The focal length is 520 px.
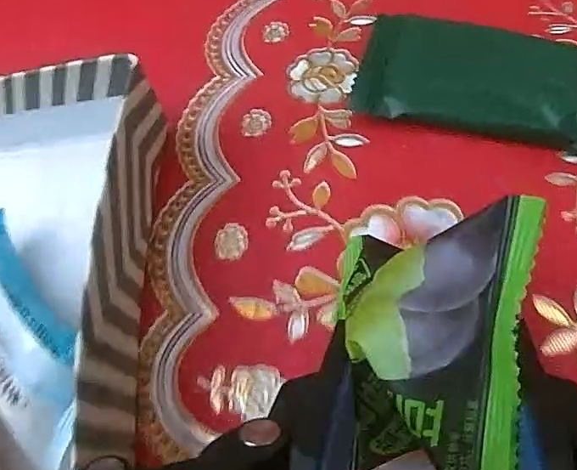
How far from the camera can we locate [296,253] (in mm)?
161

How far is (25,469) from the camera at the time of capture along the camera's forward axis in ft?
0.416

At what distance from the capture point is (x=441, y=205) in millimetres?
159

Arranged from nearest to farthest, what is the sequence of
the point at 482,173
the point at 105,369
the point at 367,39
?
the point at 105,369 → the point at 482,173 → the point at 367,39

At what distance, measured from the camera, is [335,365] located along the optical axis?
0.102 meters

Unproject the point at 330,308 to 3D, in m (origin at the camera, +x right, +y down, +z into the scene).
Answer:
(0.012, 0.021, 0.152)

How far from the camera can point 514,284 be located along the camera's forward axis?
8.9 centimetres

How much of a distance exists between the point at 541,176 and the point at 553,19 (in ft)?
0.267

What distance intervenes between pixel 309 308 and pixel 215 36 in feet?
0.399

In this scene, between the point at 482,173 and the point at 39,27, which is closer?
the point at 482,173

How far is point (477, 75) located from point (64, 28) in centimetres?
19.4

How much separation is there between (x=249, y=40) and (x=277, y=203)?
76 millimetres

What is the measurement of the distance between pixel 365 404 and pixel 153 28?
0.601ft

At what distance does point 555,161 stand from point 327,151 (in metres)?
0.078

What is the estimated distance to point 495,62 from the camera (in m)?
0.168

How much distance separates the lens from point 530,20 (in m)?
0.187

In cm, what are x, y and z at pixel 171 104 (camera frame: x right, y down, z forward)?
(-4.6, -4.9, 19.4)

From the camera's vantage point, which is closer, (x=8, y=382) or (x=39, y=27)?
(x=8, y=382)

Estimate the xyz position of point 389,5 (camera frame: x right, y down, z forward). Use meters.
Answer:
(0.039, -0.095, 0.199)

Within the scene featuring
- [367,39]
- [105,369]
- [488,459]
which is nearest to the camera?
[488,459]

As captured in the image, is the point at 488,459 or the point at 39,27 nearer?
the point at 488,459

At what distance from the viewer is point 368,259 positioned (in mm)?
114

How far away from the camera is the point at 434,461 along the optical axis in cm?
9.3
